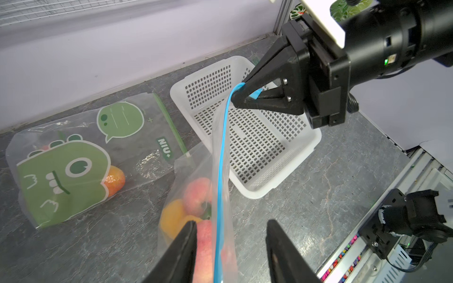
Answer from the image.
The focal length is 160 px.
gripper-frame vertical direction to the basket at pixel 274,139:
down
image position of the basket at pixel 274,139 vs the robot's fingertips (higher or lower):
higher
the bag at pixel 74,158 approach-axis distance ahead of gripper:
231 mm
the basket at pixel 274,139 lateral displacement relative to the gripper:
145 mm right
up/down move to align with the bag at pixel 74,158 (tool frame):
104 mm down
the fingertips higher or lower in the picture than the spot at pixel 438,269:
higher
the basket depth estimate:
499 mm
